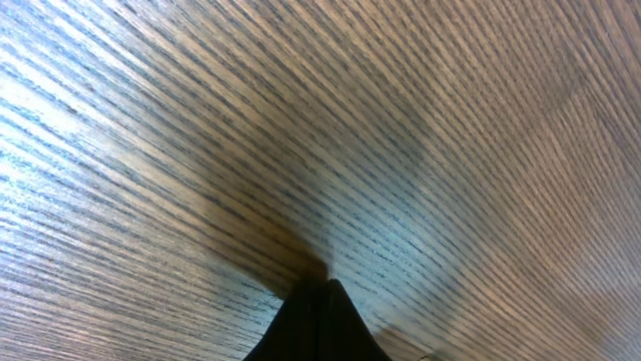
Of the spot at pixel (532, 282) and the spot at pixel (558, 16), the one in front from the camera's view is the spot at pixel (558, 16).
The spot at pixel (448, 169) lies at roughly 9.3 cm from the camera.
In this photo, of the spot at pixel (370, 257) and the spot at pixel (46, 250), the more distant one is the spot at pixel (370, 257).
